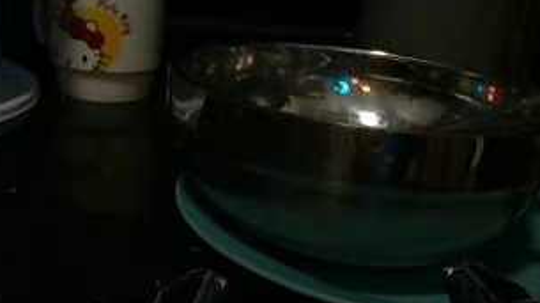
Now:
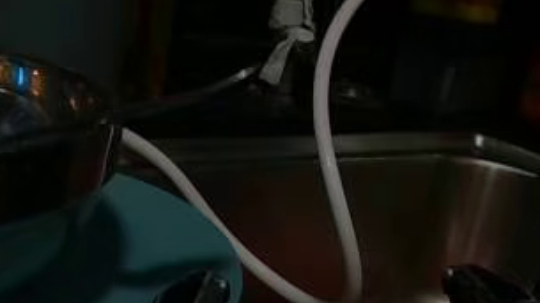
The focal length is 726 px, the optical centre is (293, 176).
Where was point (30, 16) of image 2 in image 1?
[431, 34]
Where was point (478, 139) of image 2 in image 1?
out of view
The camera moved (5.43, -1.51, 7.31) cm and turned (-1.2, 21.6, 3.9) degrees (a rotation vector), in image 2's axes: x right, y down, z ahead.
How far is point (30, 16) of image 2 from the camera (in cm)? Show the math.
Match in image 1: (431, 34)
Lens distortion: small
Without the rotation = (431, 34) rotated by (1.2, -21.6, -3.9) degrees = (144, 18)
Shift in x = 144 - 30 = 114 px
Pixels from centre = 144 - 293 = -149 px
Depth = (focal length * move right - pixels from centre * move ahead) / shift = (726 * 5.43 - (-149) * 7.31) / 114 = (3942.18 - (-1089.19)) / 114 = 5031.37 / 114 = 44.1 cm
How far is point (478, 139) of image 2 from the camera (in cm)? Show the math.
Match in image 1: out of view, so can't triangulate
Depth by eye: about 77.8 cm
